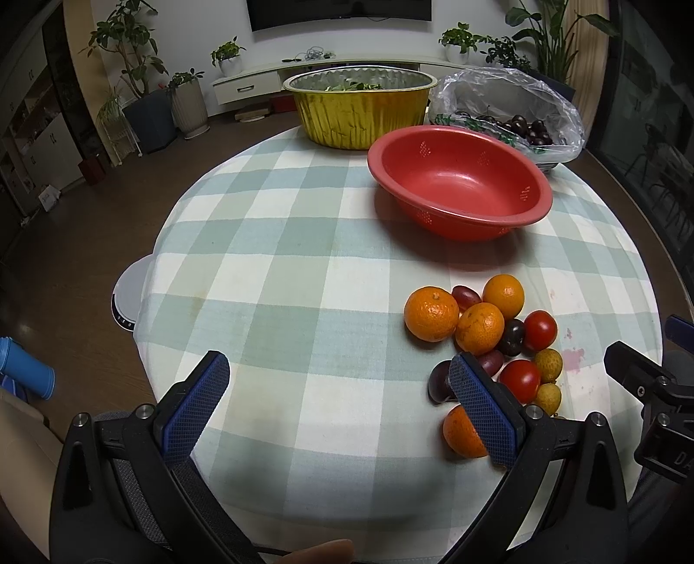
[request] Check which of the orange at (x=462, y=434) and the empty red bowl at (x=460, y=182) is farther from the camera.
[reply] I think the empty red bowl.
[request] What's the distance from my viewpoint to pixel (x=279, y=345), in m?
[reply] 0.195 m, roughly.
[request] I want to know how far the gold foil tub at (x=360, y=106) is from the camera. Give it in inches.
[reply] The gold foil tub at (x=360, y=106) sits about 11.6 in away.
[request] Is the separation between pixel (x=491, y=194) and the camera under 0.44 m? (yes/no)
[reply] yes
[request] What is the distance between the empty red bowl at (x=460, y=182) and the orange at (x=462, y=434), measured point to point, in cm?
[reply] ~28.9 cm
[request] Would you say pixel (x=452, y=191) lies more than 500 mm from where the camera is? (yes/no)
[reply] no
